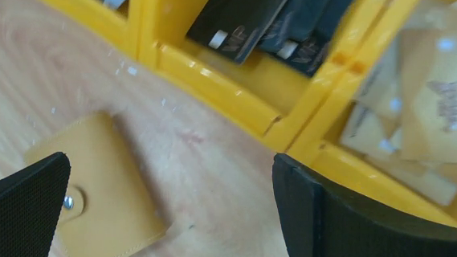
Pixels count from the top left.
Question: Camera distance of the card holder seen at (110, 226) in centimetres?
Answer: 24.0 cm

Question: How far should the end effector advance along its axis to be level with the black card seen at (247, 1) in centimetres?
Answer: 14.5 cm

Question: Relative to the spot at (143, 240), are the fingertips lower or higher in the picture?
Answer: higher

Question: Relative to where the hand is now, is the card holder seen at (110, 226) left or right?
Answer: left

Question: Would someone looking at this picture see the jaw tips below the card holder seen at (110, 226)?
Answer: no

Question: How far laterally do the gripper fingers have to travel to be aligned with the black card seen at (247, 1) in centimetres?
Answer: right 5.2 cm

